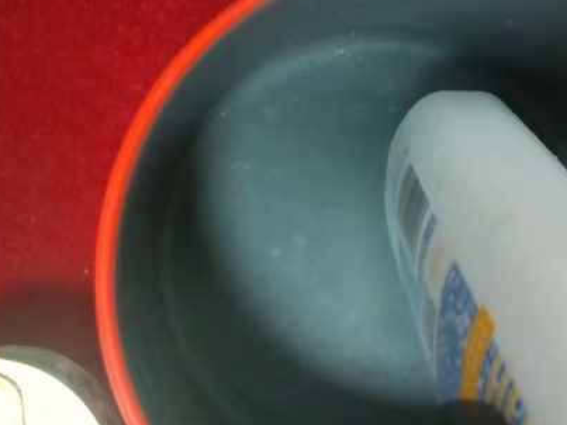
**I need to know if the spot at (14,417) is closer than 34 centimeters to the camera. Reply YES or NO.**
YES.

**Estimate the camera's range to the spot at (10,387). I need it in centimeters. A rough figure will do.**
Relative to the camera, the spot at (10,387) sits at a depth of 20 centimeters.

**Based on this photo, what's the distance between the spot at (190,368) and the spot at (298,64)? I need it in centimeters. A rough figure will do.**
Straight-line distance, the spot at (190,368) to the spot at (298,64): 9 centimeters.

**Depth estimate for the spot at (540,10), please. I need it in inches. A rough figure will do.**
From the lens, the spot at (540,10) is about 7 inches away.

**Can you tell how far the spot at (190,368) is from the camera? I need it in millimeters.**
The distance from the camera to the spot at (190,368) is 229 millimeters.

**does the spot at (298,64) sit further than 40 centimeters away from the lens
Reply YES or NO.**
NO.

